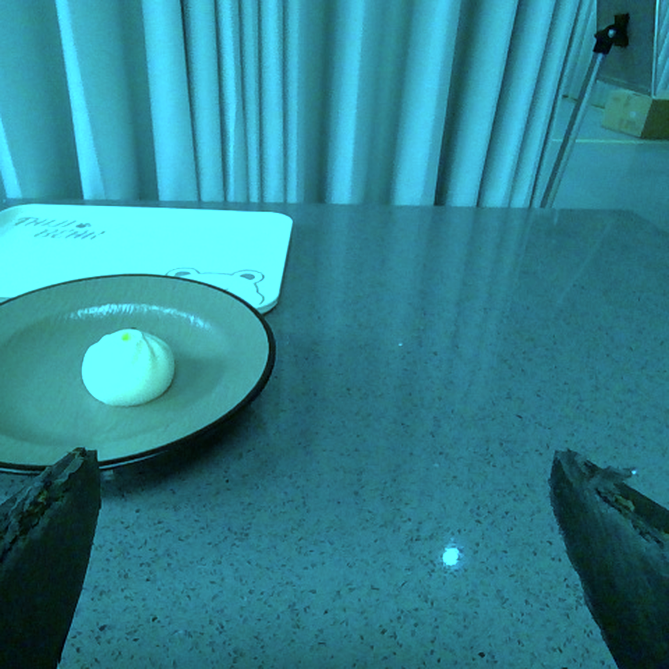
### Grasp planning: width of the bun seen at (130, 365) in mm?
58 mm

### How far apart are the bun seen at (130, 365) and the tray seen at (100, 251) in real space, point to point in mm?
330 mm

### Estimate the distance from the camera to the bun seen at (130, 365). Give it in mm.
334 mm

